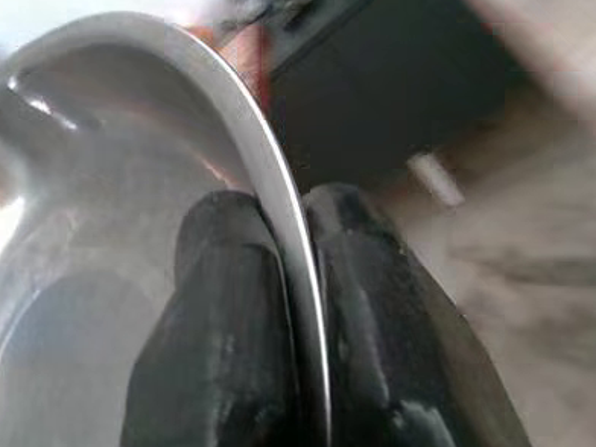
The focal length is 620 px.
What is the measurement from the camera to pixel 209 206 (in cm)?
8.8

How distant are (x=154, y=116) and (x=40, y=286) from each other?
73 millimetres

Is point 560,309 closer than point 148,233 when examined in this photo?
No

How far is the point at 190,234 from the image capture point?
85 mm

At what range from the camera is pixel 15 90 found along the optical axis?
0.166 metres

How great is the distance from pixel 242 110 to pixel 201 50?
0.066 feet

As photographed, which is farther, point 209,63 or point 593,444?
point 593,444

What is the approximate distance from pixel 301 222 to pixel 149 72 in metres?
0.070

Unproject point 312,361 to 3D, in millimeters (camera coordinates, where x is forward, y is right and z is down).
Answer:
(67, 1, 15)

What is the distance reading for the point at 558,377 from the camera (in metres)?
0.921

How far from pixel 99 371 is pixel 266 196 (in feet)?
0.285

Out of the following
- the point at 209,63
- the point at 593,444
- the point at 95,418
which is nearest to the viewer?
the point at 209,63

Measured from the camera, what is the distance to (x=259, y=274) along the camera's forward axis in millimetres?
68

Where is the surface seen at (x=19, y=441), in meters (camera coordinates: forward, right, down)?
(0.167, -0.078, 0.061)

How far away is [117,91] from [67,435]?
0.085 meters

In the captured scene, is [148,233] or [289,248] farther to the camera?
[148,233]

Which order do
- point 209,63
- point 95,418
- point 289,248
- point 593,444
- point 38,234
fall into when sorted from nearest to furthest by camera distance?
point 289,248 → point 209,63 → point 95,418 → point 38,234 → point 593,444

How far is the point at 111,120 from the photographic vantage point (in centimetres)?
15.4

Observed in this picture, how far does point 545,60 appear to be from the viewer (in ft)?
1.108

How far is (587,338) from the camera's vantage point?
0.931 metres

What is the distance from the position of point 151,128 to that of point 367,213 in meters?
0.079

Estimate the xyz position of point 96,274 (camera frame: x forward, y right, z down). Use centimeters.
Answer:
(16.1, -5.4, 1.4)

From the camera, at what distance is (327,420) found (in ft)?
0.216
